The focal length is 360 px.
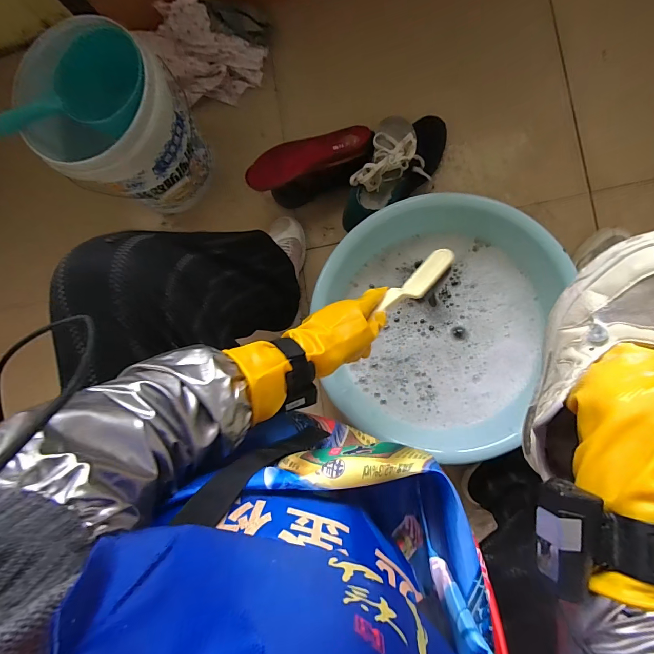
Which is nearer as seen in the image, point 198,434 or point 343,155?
point 198,434

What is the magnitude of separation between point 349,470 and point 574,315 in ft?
0.821

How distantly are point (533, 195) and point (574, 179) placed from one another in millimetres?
81

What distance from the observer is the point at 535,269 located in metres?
0.602

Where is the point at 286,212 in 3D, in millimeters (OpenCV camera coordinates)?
(-90, -259, 810)

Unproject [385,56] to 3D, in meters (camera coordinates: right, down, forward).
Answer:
(0.126, -0.575, 0.761)

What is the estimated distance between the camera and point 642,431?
237 mm

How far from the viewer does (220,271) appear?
0.471 metres

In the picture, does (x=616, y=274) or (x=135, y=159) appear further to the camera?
(x=135, y=159)

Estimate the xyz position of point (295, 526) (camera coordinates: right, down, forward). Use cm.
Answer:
(-2.4, 15.1, 26.7)

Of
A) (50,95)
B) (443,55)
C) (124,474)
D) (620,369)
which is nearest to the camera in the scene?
(124,474)

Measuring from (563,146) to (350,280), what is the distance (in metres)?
0.496

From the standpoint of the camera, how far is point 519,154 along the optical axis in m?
0.710

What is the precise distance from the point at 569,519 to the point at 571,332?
6.58 inches

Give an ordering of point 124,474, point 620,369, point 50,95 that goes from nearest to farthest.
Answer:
point 124,474, point 620,369, point 50,95

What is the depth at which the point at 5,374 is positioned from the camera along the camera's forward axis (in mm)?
349

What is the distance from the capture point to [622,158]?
1.034 metres

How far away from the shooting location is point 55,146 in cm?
71.1

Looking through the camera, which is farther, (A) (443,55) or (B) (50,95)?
(A) (443,55)

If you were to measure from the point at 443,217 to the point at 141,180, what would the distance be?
57.3 cm

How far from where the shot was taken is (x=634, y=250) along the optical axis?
284 mm

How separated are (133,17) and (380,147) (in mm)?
667

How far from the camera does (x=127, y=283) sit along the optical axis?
34.4cm
